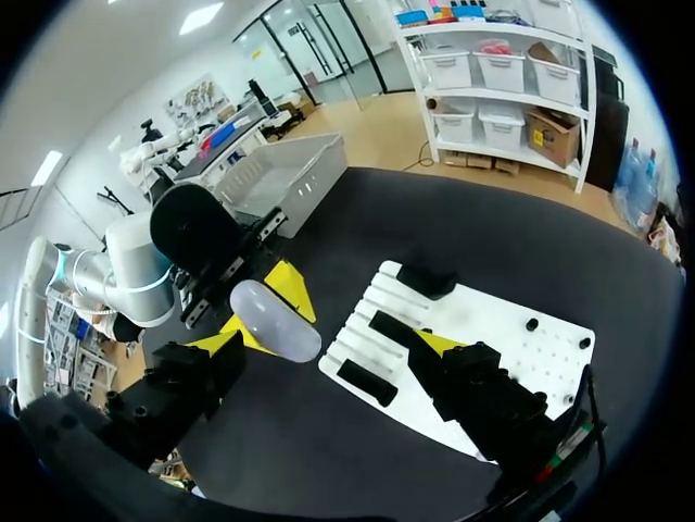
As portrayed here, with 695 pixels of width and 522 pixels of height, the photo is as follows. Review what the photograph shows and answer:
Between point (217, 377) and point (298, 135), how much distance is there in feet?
11.509

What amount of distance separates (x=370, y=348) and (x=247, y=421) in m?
0.197

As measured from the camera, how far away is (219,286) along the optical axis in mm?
179

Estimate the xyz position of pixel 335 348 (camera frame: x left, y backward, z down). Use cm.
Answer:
(-0.1, -24.7, 10.8)

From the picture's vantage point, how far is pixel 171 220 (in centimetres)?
15.2

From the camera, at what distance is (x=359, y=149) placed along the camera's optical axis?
2.064 meters

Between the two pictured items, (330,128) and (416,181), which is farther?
(330,128)

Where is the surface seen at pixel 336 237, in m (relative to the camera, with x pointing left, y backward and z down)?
(-0.003, -0.363, -0.025)

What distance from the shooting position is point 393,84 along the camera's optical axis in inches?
108.21

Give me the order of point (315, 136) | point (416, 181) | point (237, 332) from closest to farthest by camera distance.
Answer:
point (237, 332) → point (416, 181) → point (315, 136)

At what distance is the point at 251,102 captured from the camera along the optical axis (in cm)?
330.6

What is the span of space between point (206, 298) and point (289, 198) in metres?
0.238

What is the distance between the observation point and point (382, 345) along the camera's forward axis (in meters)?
0.226

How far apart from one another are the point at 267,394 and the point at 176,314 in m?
0.331

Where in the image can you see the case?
(278,321)

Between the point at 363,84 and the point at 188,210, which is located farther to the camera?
the point at 363,84

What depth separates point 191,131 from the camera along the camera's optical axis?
1.261 meters

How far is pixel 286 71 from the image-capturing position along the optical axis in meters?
3.205
